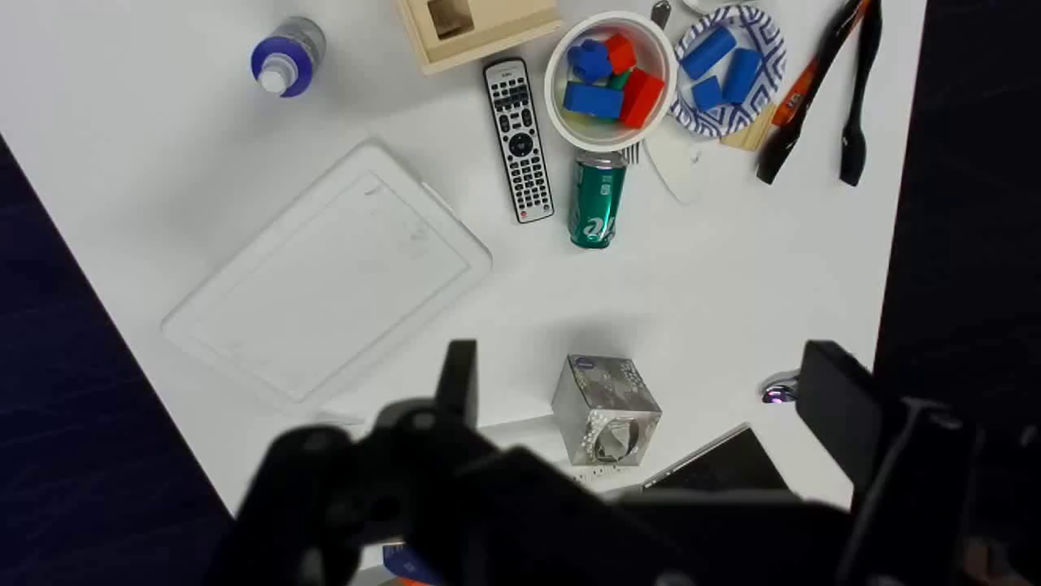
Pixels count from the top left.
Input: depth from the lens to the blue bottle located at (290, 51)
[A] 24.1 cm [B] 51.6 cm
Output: B
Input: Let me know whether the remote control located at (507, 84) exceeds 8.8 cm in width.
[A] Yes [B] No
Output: B
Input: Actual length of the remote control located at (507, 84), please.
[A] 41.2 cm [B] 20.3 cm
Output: B
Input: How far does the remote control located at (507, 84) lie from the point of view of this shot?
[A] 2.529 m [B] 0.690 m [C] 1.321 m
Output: B
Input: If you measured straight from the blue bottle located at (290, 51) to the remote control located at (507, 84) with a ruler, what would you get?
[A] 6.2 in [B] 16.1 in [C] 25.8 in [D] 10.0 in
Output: D
